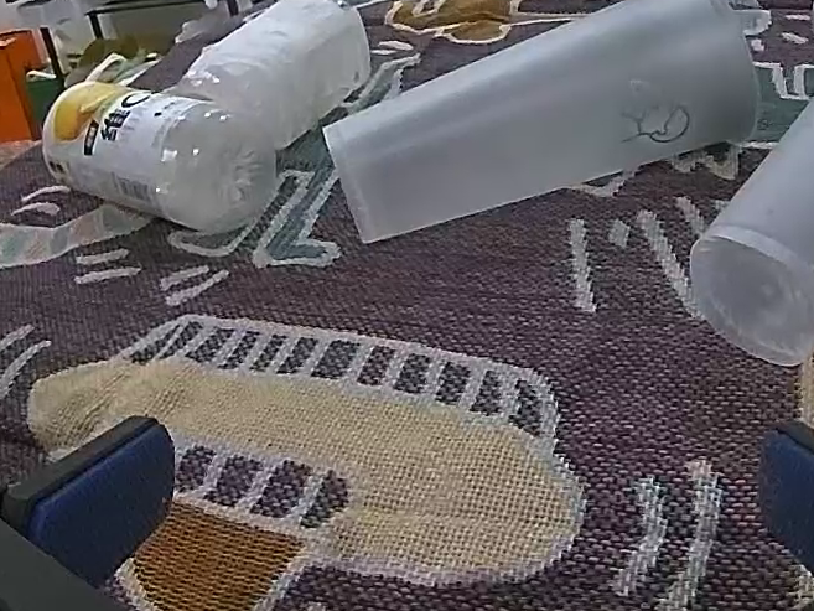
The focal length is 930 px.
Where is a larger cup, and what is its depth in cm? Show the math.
Location: (649, 77)
Edge pixels: (333, 159), (747, 46)
Span in pixels = sqrt((747 - 333)^2 + (159 - 46)^2) = 429 px
Actual span ≈ 18.4 cm
Depth = focal length * actual span / span in pixels = 930 * 18.4 / 429 = 39.9 cm
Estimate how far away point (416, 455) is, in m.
0.292
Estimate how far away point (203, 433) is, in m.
0.314
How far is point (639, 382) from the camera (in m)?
0.304
